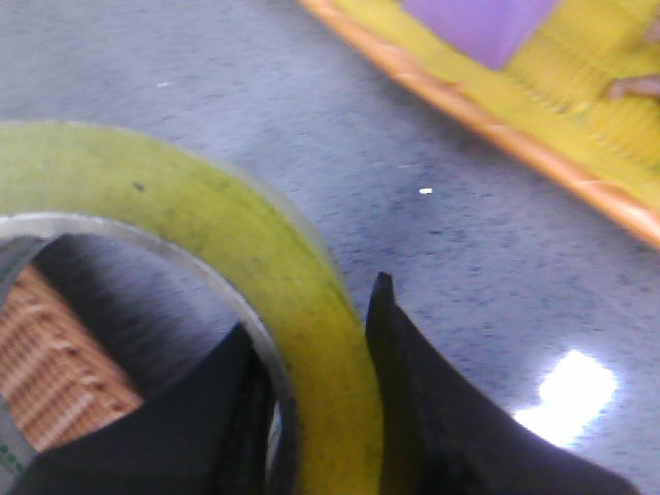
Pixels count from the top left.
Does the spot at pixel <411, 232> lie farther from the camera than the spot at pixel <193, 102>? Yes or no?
no
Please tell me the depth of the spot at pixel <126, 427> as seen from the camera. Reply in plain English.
About 6.7 cm.
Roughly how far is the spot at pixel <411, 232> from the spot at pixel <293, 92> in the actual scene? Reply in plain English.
Somewhere around 11.3 cm.
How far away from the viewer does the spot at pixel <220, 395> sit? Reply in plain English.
Looks like 7.5 cm.
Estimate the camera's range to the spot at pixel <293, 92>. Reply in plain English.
That's 30.7 cm.
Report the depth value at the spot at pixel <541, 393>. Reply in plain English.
It's roughly 24.2 cm from the lens.
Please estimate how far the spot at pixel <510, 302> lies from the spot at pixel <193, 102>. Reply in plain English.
About 22.3 cm.
